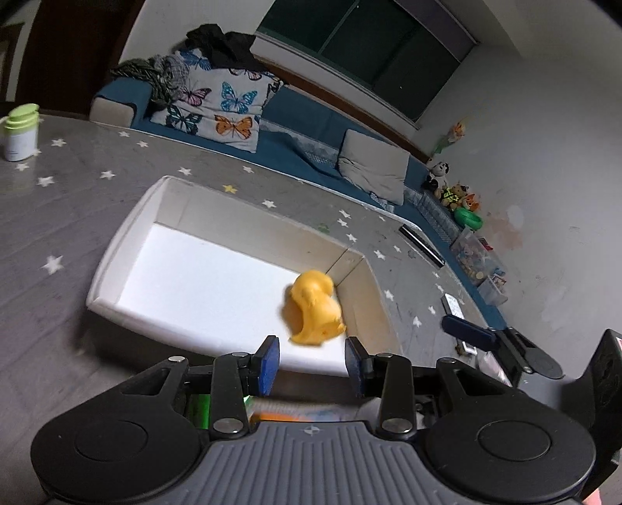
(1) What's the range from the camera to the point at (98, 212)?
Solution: Approximately 27.6 cm.
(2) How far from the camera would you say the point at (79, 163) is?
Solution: Approximately 30.2 cm.
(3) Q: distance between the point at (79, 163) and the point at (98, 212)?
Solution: Approximately 12.8 cm.
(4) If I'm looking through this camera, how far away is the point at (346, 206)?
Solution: Approximately 68.5 cm.
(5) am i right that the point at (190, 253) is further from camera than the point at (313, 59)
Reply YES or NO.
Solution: NO.
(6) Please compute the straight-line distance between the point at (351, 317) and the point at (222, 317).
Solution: Approximately 17.0 cm.
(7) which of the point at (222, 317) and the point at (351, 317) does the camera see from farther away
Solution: The point at (351, 317).
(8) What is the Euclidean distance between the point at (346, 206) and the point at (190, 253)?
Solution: Approximately 45.3 cm.
